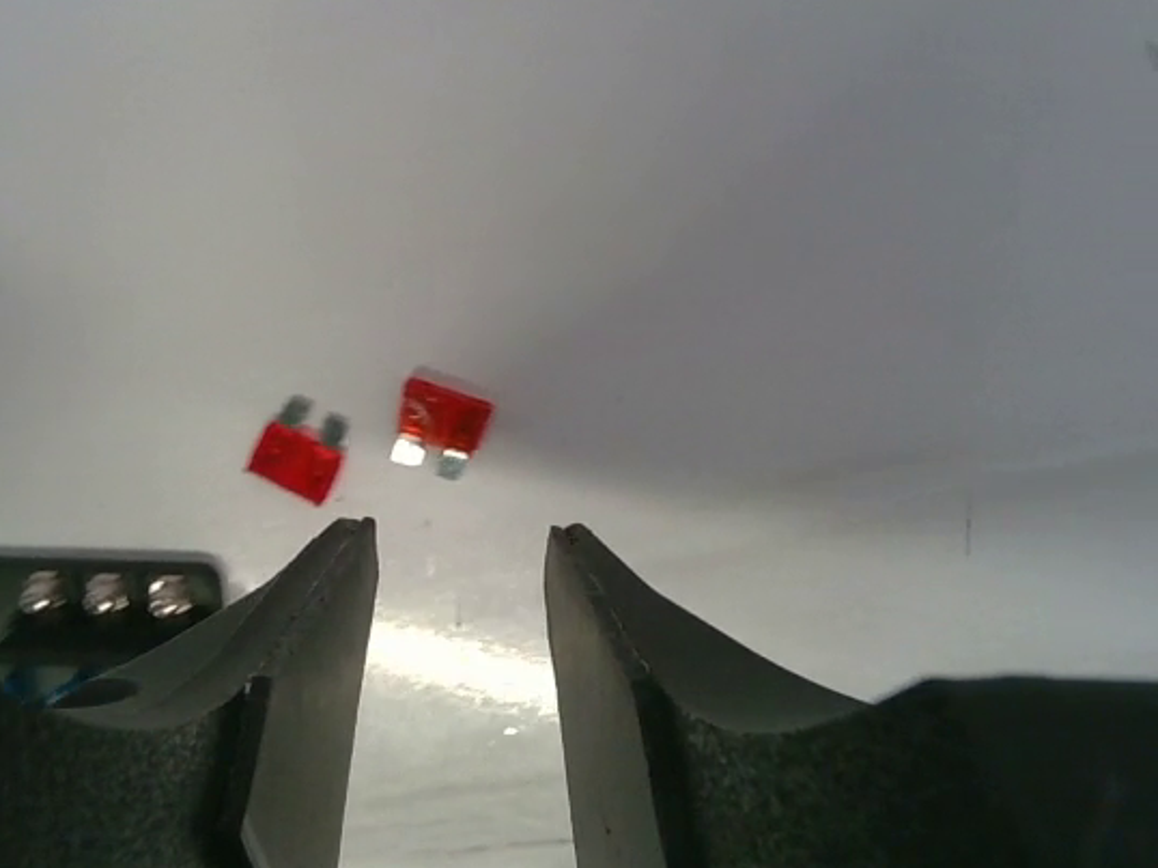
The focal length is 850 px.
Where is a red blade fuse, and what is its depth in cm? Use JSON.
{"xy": [442, 416], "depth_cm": 17.8}
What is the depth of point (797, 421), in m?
0.17
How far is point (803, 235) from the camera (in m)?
0.16
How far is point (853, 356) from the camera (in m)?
0.17
